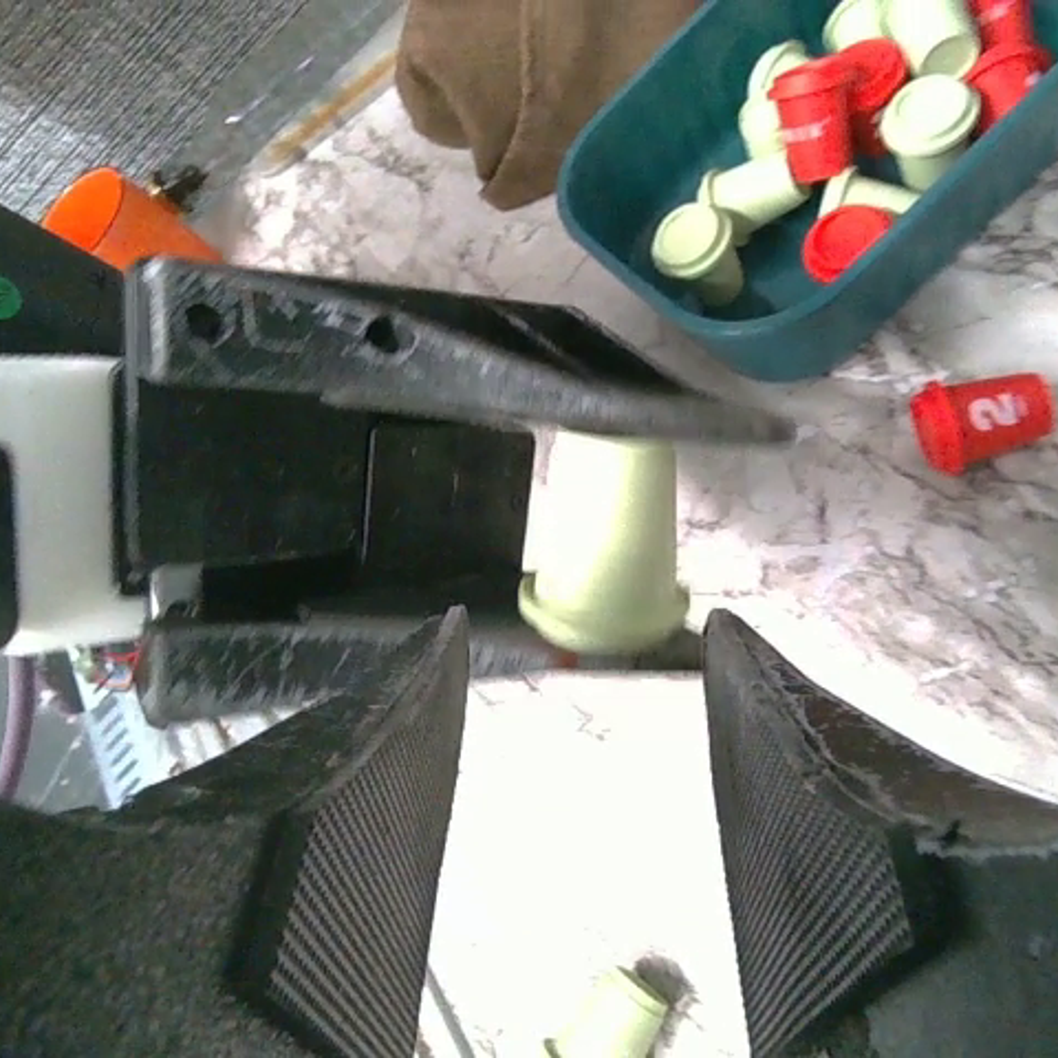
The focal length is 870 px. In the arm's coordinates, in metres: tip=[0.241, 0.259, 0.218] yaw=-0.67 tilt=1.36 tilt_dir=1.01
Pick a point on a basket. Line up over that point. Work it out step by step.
Basket: pixel (858, 331)
Where the gripper would land: (824, 806)
Gap right in the picture ≈ 0.041 m
Gap up in the picture ≈ 0.179 m
Picture right, in the arm's axes = (cos(yaw), sin(yaw)) = (cos(-0.67), sin(-0.67)) = (0.784, -0.621)
Picture up, in the arm's axes = (-sin(yaw), cos(yaw)) = (0.621, 0.784)
Move = gap right * picture right + gap up * picture up = 0.041 * (0.784, -0.621) + 0.179 * (0.621, 0.784) = (0.143, 0.115) m
Goal = tip + move = (0.241, 0.259) + (0.143, 0.115) = (0.384, 0.374) m
Distance to move = sqrt(0.143^2 + 0.115^2) = 0.184 m
Lined up already (within 0.02 m)? 0.184 >= 0.02, so no
